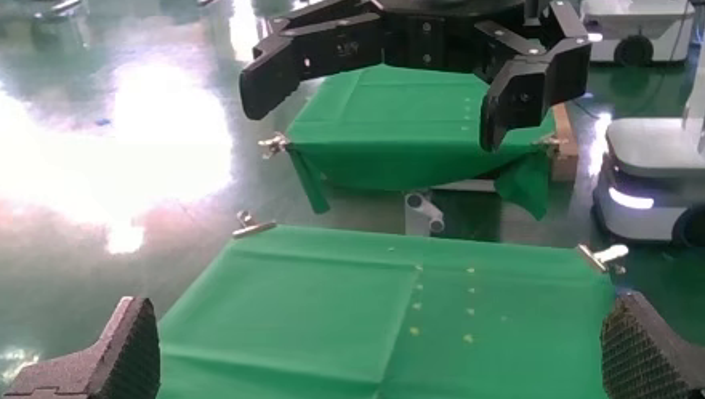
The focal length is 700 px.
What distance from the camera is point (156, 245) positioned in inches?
94.37

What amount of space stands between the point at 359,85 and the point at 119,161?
64.58 inches

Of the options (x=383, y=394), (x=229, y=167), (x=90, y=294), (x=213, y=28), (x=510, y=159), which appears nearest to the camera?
(x=383, y=394)

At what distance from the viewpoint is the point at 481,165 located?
1463 millimetres

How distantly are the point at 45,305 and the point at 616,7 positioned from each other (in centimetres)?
302.3

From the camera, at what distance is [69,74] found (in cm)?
406.1

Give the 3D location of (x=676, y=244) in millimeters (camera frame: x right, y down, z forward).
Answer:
(977, 139, 2118)

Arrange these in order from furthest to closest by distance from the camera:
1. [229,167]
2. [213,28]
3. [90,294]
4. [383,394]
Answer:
[213,28]
[229,167]
[90,294]
[383,394]

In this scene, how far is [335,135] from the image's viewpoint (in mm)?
1492

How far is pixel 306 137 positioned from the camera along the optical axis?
149.1cm

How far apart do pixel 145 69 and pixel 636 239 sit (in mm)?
2983

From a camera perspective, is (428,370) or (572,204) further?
(572,204)

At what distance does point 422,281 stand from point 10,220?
2089 millimetres

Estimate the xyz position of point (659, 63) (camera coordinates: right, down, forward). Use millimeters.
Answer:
(1604, -702, 3783)

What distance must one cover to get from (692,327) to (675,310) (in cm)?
8.2

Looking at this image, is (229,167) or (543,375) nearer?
(543,375)

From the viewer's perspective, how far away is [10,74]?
160.17 inches

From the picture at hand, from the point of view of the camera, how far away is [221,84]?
12.789ft

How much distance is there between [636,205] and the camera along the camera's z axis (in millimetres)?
2117

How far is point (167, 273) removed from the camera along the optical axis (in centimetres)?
224.6

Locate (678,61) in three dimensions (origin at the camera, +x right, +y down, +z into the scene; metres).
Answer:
(1.689, -0.704, 3.750)

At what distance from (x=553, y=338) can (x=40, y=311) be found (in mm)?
1696
